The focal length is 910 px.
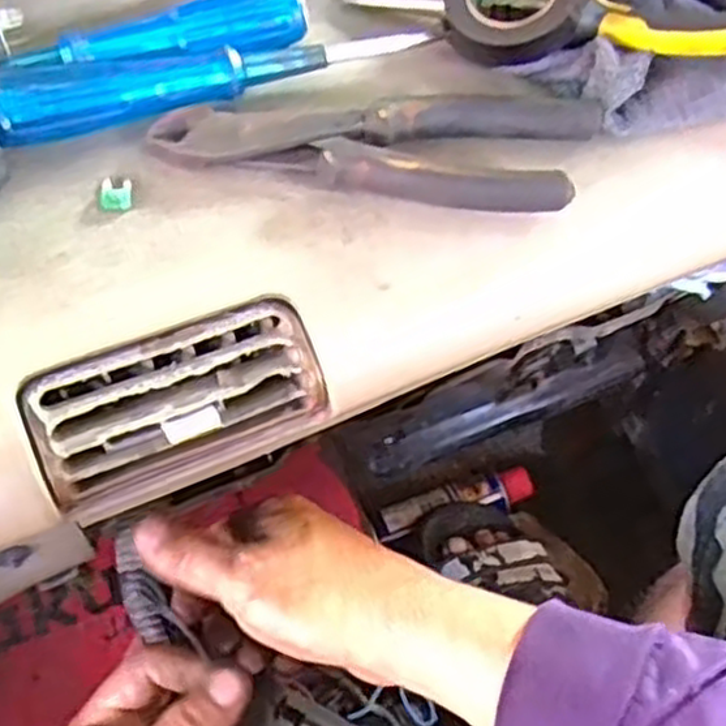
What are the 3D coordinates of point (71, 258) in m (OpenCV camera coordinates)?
(-0.111, -0.040, 0.348)

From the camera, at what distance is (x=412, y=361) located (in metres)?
0.367

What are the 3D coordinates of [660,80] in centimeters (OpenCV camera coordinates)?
(13.2, -12.6, 39.9)

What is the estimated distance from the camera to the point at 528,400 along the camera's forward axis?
0.730m

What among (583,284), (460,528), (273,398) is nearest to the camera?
(273,398)

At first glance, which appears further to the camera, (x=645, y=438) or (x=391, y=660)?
(x=645, y=438)

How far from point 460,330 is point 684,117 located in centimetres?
14.1

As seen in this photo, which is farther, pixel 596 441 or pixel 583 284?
pixel 596 441

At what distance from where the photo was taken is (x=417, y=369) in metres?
0.369

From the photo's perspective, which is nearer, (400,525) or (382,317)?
(382,317)

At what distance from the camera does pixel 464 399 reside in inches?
28.37

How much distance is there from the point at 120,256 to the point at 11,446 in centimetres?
8.3

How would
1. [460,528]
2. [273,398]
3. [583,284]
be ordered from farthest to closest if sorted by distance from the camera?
[460,528], [583,284], [273,398]

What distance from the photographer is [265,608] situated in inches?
14.89

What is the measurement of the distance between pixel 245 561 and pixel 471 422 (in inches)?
14.64

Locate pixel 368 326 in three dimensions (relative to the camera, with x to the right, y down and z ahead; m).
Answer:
(0.002, -0.014, 0.358)

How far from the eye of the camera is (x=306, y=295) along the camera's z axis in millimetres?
354

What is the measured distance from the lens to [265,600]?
0.376m

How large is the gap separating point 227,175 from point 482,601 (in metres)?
0.202

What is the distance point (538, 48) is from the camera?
0.391 m

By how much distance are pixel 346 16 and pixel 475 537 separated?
56.2cm

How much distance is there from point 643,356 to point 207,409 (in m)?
0.513

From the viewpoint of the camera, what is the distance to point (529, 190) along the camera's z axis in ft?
1.185
